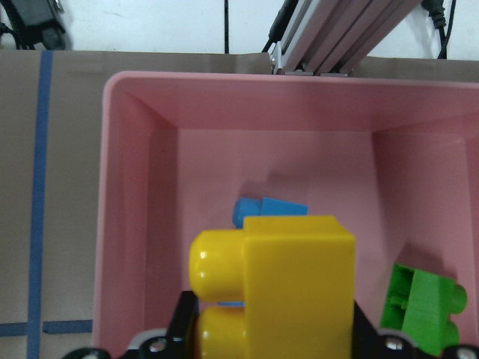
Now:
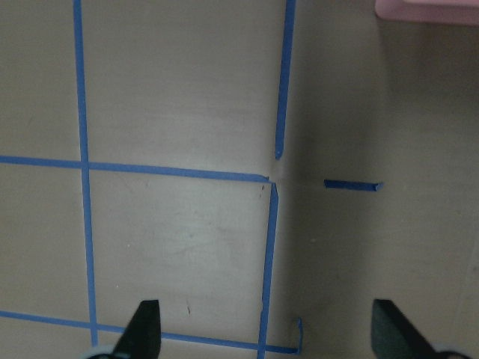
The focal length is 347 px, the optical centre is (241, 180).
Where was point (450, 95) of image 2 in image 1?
out of view
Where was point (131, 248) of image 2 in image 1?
out of view
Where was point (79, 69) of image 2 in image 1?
out of view
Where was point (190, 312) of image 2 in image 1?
out of view
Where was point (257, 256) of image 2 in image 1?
out of view
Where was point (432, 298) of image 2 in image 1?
out of view
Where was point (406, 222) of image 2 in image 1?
out of view
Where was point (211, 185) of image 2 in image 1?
out of view
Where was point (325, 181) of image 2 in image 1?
out of view
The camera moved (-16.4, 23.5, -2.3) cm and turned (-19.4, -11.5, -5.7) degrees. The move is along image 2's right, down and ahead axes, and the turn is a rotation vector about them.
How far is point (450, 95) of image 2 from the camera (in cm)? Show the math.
Match in image 1: out of view, so can't triangulate
Depth by eye: about 37.5 cm
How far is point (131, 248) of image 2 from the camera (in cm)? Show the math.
Match in image 1: out of view, so can't triangulate
Depth by eye: about 46.0 cm
